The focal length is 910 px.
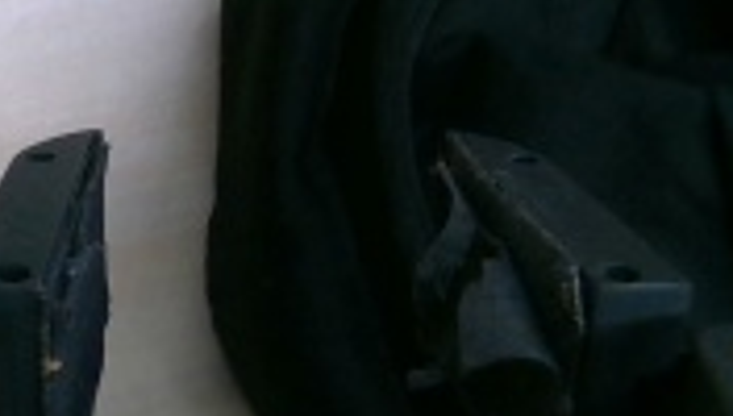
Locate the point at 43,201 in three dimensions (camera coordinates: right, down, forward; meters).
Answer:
(-0.032, -0.001, 0.085)

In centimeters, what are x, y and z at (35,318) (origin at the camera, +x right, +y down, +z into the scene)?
(-2.7, 0.9, 7.1)

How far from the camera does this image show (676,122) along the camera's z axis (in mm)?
155

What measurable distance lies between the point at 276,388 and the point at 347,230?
3.2 cm

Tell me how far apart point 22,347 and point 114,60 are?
11.4 centimetres

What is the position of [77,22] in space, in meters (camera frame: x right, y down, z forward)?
(-0.058, -0.037, 0.172)

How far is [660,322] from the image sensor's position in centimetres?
7.9

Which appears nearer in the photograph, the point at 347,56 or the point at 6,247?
the point at 6,247

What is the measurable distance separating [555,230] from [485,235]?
12mm

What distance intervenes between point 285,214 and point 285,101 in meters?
0.019

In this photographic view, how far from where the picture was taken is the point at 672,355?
80mm

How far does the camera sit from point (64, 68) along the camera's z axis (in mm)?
170

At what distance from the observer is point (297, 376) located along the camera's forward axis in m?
0.150

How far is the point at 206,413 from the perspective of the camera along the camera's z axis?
0.560 feet

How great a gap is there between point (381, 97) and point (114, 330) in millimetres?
67

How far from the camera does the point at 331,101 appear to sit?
151mm

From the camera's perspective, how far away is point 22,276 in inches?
2.91

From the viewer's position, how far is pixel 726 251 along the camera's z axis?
155mm

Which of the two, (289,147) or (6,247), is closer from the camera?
(6,247)

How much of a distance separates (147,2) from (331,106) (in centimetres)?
5.4

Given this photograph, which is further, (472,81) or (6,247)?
(472,81)
